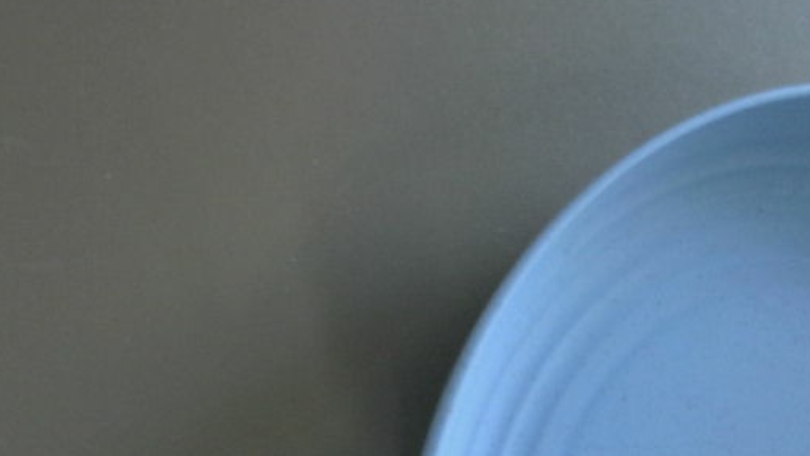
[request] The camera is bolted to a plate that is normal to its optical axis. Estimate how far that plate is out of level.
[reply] ~14 deg.
